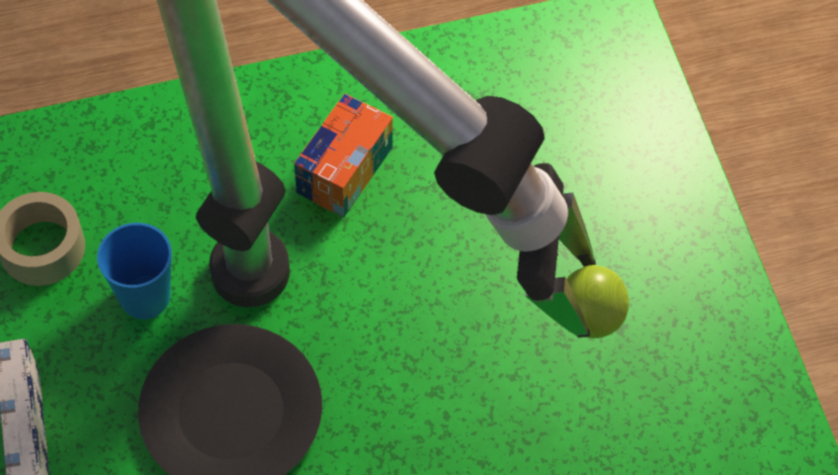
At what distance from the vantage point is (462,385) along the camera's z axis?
6.837 ft

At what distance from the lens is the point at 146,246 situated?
2.095 meters

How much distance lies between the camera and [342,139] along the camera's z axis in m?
2.165

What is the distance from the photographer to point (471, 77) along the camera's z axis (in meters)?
2.301

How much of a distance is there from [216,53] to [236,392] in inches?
19.37

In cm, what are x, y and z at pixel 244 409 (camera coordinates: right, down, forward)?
(-20.4, 20.1, 206.0)

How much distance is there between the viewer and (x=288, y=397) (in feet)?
6.776

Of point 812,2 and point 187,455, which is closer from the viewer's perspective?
point 187,455

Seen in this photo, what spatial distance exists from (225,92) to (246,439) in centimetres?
45.6

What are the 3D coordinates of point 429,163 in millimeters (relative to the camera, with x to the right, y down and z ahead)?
(13, -94, 2235)

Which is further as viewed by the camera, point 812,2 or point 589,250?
point 812,2

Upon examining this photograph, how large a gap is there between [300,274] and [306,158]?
14.2cm

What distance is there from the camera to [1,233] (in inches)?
83.45

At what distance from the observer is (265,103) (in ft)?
7.465

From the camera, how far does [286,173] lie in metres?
2.224

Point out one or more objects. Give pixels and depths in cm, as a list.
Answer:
- cup [136, 265]: 212.5 cm
- box [344, 154]: 215.4 cm

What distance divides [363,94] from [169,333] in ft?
1.362

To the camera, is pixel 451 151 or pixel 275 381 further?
pixel 275 381
